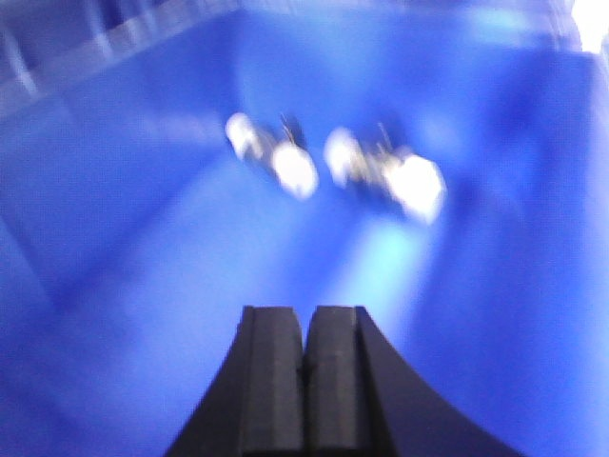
the surface at (110, 301) depth beyond the surface at (158, 414): 58 millimetres
the surface at (255, 78) depth beyond the surface at (483, 314): 141 millimetres
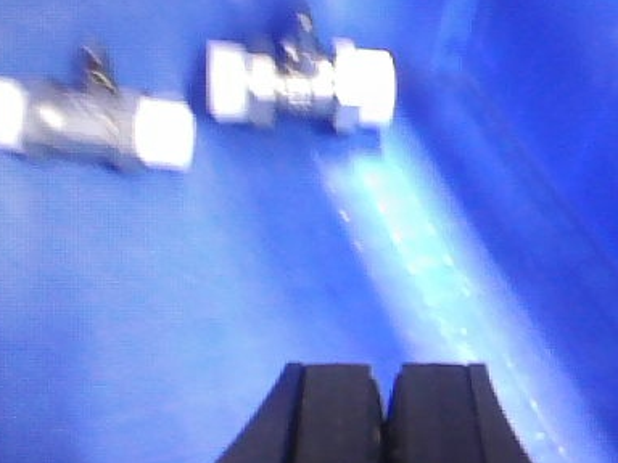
the surface at (440, 79) depth beyond the surface at (192, 258): 83 millimetres
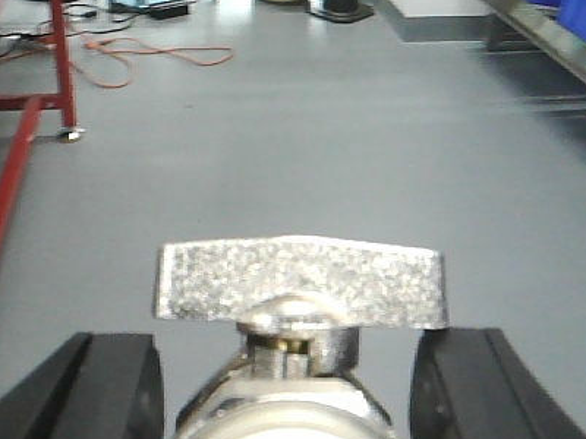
the surface at (261, 185) depth beyond the surface at (431, 368): 2069 millimetres
